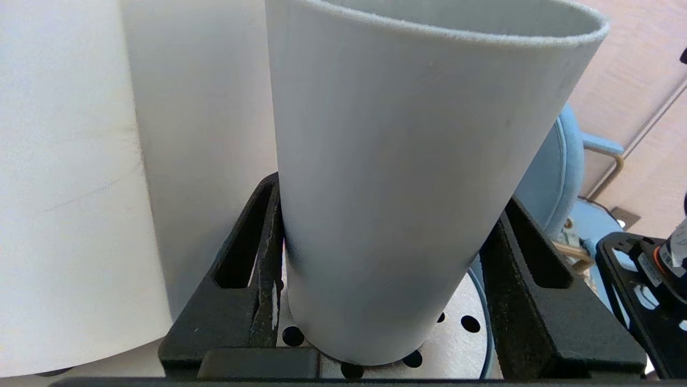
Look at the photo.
1. Who's farther from the camera here, the cup @ [418, 188] or the surface at [557, 234]?
surface at [557, 234]
2. Depth of the surface at [658, 295] from the viewer? (in mm) Just the number.
366
3. How far apart, point to point, are the cup @ [418, 188] and the surface at [90, 216]? (in mm) Just the number.
104
